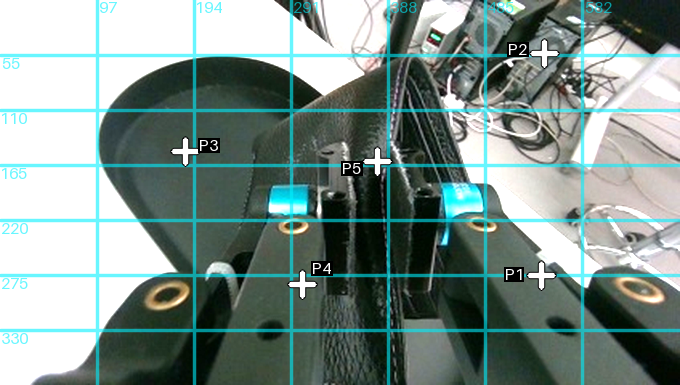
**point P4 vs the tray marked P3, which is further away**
tray marked P3

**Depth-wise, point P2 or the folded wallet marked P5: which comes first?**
folded wallet marked P5

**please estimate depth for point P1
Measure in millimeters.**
61

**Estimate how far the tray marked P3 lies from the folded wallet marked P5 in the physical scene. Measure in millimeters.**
185

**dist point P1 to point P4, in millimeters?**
42

